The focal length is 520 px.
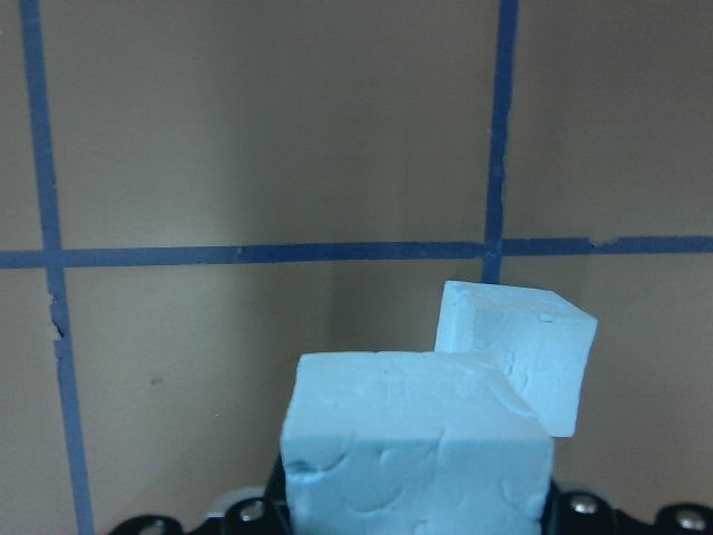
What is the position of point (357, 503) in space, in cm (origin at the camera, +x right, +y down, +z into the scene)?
(-0.1, 5.1, 11.3)

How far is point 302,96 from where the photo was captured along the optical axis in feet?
0.870

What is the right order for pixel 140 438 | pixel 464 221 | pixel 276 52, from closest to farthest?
pixel 276 52, pixel 464 221, pixel 140 438

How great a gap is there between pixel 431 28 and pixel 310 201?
10.7cm

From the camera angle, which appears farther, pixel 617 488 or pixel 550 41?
pixel 617 488

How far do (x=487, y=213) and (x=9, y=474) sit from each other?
1.036 feet

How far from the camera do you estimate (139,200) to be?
10.76 inches

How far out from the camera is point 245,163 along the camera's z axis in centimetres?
27.1

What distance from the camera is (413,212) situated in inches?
10.99

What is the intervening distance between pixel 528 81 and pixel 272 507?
0.792 feet

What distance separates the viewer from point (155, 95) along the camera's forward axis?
0.263 m

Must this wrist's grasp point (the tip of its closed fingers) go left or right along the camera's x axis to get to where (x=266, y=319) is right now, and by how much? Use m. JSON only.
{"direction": "left", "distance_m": 0.064}

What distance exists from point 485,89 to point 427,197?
0.062 meters

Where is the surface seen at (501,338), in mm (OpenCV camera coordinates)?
(64, 31, 232)

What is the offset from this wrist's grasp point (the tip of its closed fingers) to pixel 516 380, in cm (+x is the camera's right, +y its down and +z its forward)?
(5.9, -0.7, 7.6)

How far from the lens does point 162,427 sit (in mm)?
300

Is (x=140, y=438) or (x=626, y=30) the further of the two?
(x=140, y=438)

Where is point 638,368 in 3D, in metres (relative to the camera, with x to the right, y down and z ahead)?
(0.164, 0.058, 0.302)

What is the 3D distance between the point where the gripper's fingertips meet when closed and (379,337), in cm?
13.4

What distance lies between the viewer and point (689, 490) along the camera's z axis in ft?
1.054

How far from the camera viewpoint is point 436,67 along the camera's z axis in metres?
0.264

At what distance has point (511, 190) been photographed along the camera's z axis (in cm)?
27.8

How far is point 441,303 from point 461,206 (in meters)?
0.055

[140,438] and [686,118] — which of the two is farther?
[140,438]

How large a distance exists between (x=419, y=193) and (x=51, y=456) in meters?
0.261

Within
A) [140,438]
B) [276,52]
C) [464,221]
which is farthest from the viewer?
[140,438]

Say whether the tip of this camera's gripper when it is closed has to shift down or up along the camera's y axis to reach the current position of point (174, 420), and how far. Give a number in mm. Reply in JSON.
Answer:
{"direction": "down", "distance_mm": 30}
